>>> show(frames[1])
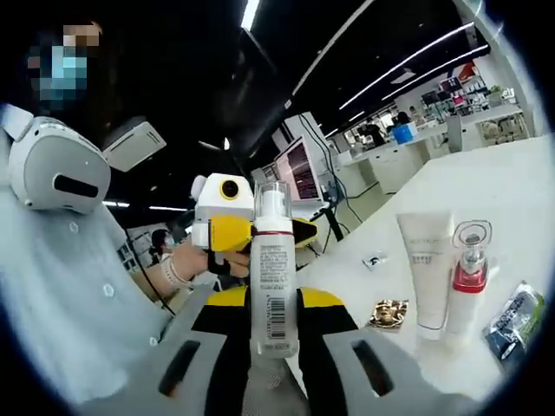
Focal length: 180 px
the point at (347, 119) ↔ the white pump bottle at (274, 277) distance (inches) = 225.1
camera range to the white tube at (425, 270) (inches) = 4.7
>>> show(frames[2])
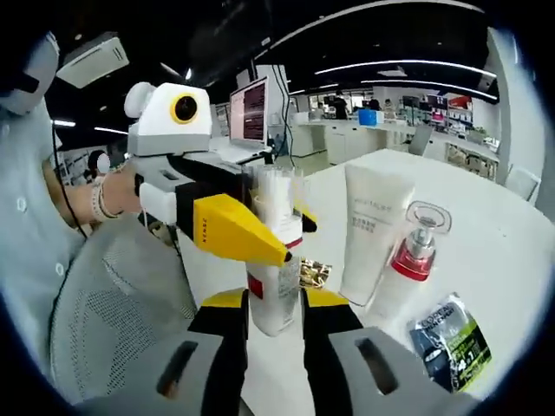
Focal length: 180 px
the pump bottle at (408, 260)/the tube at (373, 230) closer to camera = pump bottle
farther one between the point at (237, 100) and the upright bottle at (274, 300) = point at (237, 100)
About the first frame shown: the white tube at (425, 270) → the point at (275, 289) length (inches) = 5.6
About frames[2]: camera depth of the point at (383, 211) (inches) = 4.9
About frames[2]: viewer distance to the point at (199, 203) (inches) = 3.2
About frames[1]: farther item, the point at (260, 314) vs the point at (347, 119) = point at (347, 119)
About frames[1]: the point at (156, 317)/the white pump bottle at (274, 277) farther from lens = point at (156, 317)
